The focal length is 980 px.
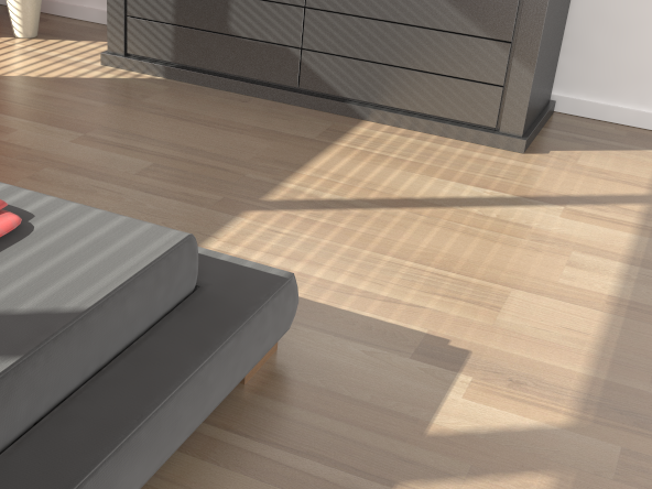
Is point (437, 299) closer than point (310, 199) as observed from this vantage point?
Yes

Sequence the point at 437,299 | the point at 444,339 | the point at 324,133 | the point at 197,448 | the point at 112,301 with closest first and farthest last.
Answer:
the point at 112,301 < the point at 197,448 < the point at 444,339 < the point at 437,299 < the point at 324,133

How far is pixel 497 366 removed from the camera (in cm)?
217

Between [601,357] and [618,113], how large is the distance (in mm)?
1815

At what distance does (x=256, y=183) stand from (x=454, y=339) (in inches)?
38.6

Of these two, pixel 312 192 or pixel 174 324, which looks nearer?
pixel 174 324

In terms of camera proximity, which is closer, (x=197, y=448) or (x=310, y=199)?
(x=197, y=448)

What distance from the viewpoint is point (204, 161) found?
3111mm

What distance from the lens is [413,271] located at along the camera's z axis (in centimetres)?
255

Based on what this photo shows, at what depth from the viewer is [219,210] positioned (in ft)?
9.12

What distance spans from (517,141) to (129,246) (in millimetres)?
1924

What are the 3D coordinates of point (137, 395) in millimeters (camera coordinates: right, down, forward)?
(-317, 254, 1617)

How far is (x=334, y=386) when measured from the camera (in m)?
2.04

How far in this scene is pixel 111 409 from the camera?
158cm

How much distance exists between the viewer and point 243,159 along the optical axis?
10.4 ft

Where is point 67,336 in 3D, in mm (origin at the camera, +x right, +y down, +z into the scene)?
(-420, 150, 1566)

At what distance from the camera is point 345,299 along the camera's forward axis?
238 centimetres

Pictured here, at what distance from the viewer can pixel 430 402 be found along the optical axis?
201 centimetres

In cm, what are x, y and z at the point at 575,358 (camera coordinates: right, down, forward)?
(56, 26, 223)

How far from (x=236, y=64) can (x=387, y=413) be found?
2.12 m

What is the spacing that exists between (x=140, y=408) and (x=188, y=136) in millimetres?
1842

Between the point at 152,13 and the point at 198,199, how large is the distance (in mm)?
1282

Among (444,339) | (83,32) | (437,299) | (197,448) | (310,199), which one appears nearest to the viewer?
(197,448)
